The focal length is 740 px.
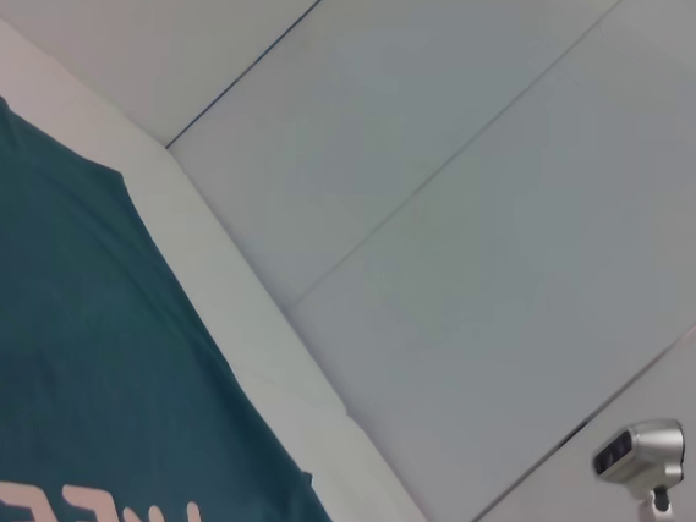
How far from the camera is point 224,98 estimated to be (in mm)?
1238

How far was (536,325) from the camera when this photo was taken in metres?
0.921

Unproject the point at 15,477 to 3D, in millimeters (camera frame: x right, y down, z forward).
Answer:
(-150, 98, 341)

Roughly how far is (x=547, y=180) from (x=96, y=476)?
73.9 centimetres

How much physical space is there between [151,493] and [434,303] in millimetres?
612

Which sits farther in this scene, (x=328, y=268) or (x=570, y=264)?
(x=328, y=268)

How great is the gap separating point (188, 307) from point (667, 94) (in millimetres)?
656

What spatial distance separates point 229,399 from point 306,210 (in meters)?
0.535

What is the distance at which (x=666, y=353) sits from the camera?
84.9 cm

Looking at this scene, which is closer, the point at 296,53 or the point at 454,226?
the point at 454,226

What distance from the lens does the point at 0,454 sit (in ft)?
1.128

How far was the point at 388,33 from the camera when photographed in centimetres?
115.4

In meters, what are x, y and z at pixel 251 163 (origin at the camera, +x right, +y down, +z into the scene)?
(-0.154, -0.156, 1.186)

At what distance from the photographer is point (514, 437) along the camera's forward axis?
2.915 feet

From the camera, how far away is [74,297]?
0.528 m

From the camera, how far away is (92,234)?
0.653 meters

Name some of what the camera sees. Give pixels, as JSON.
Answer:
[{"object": "stand", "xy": [637, 452]}]

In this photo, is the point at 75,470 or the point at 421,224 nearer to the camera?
the point at 75,470
